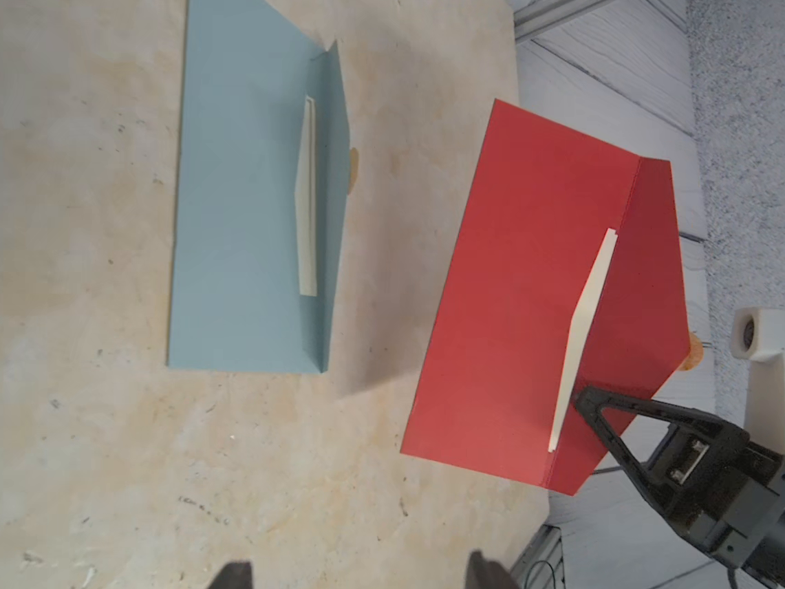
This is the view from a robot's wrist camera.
How long is the light blue envelope please?
=> 21.9 centimetres
What's the as-the-crow-flies distance from the light blue envelope at (246, 198) to the cream card at (581, 332)?
=> 22.0 centimetres
